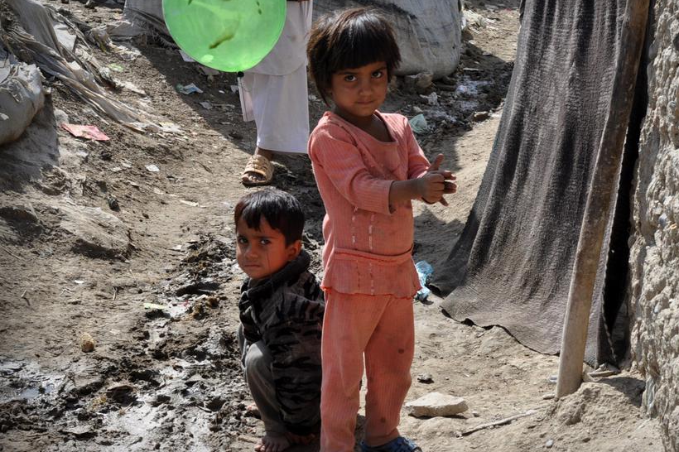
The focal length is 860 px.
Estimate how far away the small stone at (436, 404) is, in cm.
308.0
